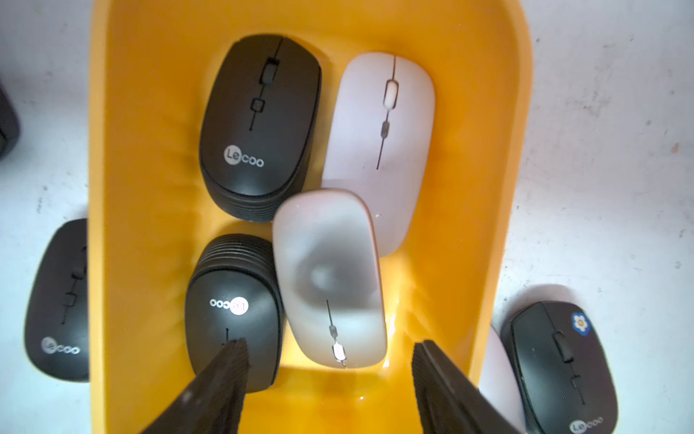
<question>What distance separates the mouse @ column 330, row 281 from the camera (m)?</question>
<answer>Approximately 0.132 metres</answer>
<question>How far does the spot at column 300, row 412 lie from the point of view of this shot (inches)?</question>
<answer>Approximately 6.4 inches</answer>
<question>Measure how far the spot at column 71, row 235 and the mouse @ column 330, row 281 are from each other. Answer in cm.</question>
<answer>Approximately 15.2 centimetres</answer>
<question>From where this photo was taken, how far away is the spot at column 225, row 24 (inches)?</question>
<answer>Approximately 5.1 inches</answer>
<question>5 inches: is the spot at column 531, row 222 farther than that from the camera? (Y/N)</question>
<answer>Y</answer>
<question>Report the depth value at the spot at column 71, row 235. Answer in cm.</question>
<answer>Approximately 14.1 centimetres</answer>
